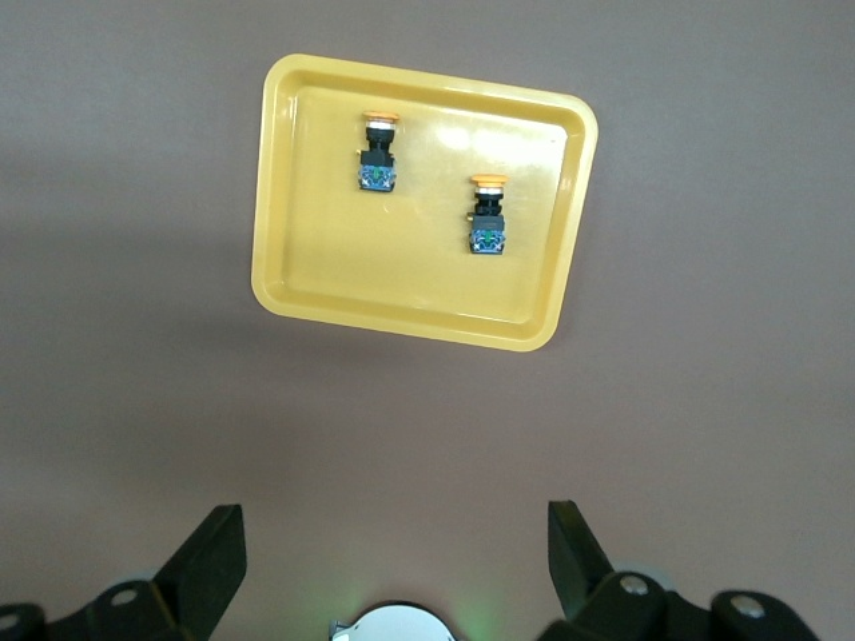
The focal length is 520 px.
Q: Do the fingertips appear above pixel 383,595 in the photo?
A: Yes.
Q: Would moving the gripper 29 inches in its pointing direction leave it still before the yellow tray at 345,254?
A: No.
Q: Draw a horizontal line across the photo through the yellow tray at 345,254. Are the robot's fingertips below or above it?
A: Below.
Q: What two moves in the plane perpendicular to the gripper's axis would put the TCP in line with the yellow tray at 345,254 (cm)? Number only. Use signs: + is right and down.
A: (-7.9, -8.7)
